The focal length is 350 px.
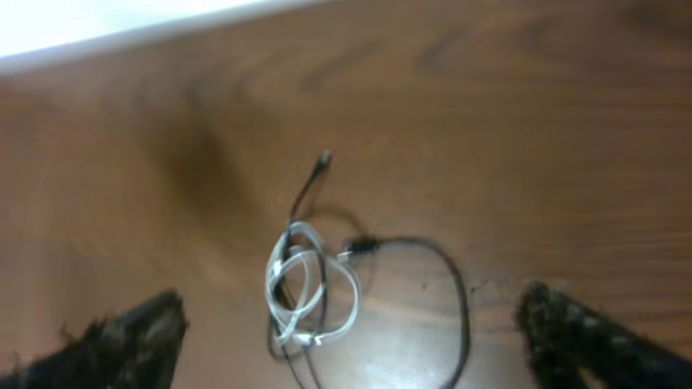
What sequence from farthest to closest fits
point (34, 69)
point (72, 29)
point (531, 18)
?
1. point (34, 69)
2. point (72, 29)
3. point (531, 18)

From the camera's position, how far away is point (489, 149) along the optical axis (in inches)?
12.60

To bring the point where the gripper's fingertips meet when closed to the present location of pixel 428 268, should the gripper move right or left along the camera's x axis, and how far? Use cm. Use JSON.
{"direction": "right", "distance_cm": 8.3}

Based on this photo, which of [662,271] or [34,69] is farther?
[34,69]

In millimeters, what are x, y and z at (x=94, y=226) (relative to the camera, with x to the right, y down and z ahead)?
(-409, 55, 574)

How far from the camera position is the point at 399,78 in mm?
361

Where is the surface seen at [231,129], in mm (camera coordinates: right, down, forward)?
(-144, -83, 455)

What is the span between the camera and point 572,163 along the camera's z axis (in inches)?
11.47

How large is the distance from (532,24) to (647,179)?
161mm

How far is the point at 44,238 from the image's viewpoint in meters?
0.638

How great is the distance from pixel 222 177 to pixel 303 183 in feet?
0.407

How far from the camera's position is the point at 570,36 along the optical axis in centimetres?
29.7

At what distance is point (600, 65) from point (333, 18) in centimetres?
26.6

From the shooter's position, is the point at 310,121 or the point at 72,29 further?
the point at 72,29

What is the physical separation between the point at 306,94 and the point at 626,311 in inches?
14.25

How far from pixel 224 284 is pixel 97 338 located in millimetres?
406

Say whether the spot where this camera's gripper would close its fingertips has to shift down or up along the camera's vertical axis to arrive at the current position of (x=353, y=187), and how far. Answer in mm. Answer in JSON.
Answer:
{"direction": "up", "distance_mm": 41}

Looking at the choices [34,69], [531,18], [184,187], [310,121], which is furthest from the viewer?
[34,69]

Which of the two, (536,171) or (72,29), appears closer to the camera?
(536,171)

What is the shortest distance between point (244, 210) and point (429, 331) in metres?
0.255

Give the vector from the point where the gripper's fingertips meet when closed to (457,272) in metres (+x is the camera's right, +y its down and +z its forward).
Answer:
(0.108, 0.040, 0.231)

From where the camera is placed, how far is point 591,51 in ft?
0.951

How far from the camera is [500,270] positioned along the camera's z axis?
311 millimetres

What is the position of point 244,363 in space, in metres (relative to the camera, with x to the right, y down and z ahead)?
(-0.120, 0.209, 0.427)

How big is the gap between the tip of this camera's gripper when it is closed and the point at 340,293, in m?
0.291

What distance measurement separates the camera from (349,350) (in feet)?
1.210

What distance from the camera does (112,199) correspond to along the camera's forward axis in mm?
556
